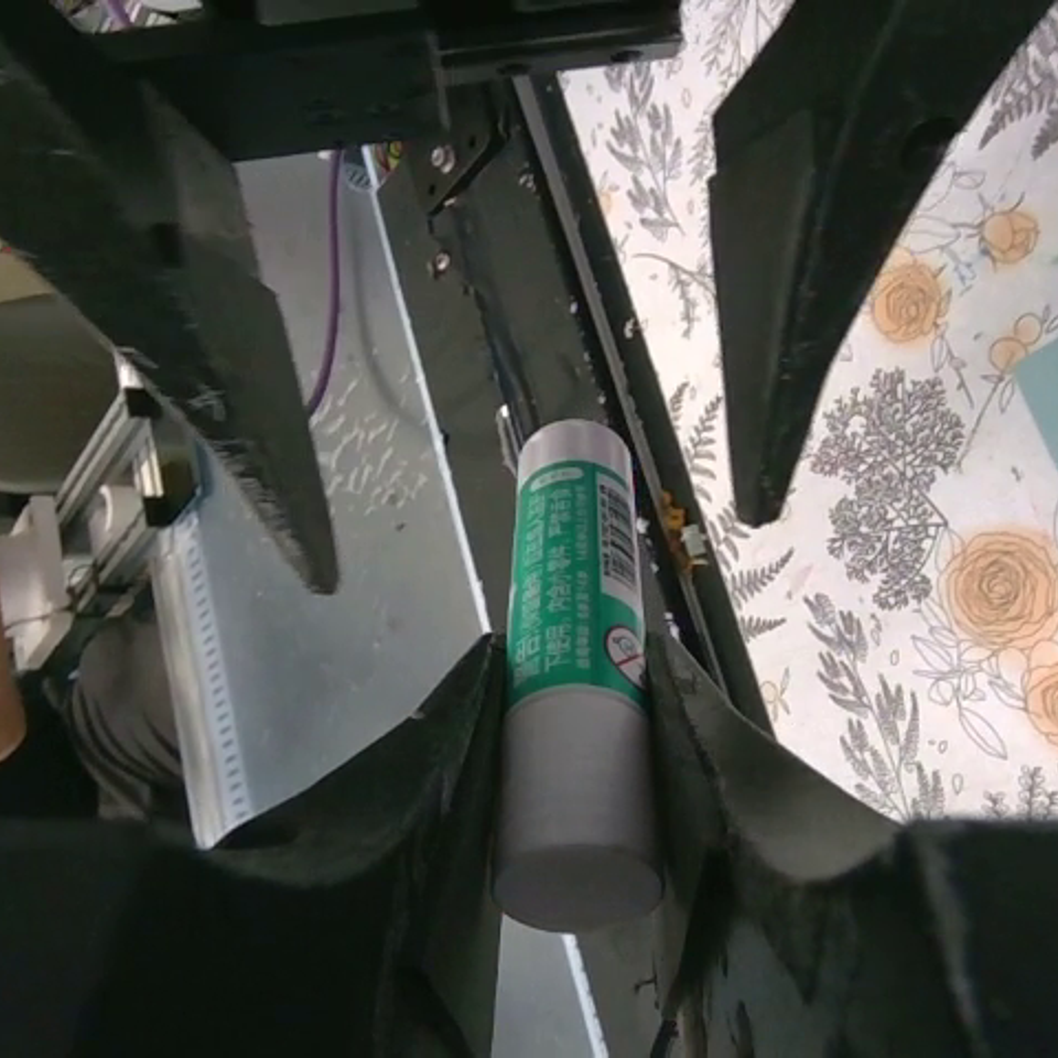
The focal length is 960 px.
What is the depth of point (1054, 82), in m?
0.300
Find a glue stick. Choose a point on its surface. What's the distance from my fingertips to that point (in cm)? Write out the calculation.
Where the fingertips would meet: at (579, 657), depth ≈ 14.9 cm
Glue stick: at (578, 836), depth ≈ 10.0 cm
Forward = object depth − fingertip depth = 10.0 − 14.9 = -4.9 cm
Right of the fingertips ≈ 0.0 cm
Down from the fingertips ≈ 1.3 cm
Total distance = √(forward² + right² + down²) = √((-4.9)² + 0.0² + 1.3²) = 5.1 cm
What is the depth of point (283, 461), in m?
0.156
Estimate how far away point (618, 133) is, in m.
0.437
